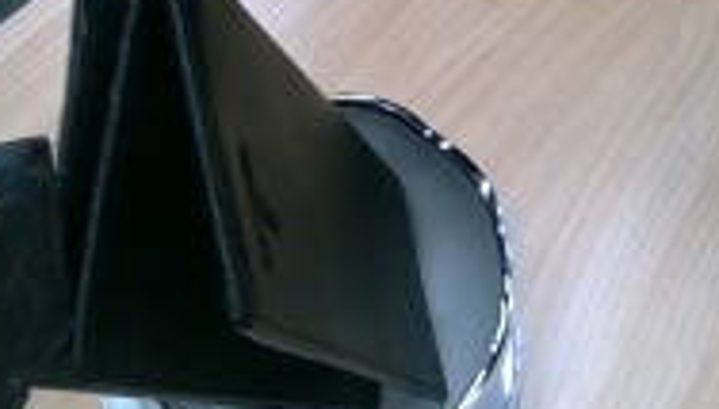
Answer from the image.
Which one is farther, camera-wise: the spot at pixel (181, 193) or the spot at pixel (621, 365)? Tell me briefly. The more distant is the spot at pixel (621, 365).
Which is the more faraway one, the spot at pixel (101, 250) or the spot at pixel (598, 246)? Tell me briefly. The spot at pixel (598, 246) is further.
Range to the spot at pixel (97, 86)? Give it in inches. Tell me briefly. Approximately 6.4 inches.
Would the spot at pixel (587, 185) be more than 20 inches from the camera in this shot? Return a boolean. False
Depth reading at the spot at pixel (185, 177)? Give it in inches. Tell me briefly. Approximately 7.3 inches.
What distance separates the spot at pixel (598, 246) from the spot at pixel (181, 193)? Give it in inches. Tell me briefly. ~9.2 inches
